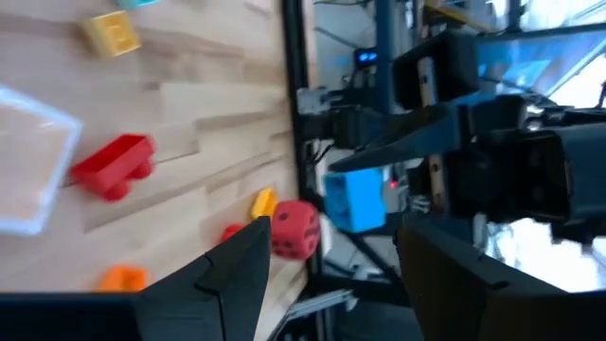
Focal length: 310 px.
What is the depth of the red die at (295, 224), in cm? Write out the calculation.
Physical span: about 10.3 cm
Edge pixels: (295, 200), (295, 260)
Apparent span = 260 - 200 = 60 px
Depth = focal length * physical span / apparent span = 310 * 10.3 / 60 = 53.2 cm
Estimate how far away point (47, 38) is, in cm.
24.0
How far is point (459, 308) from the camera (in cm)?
6.9
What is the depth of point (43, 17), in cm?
23.7
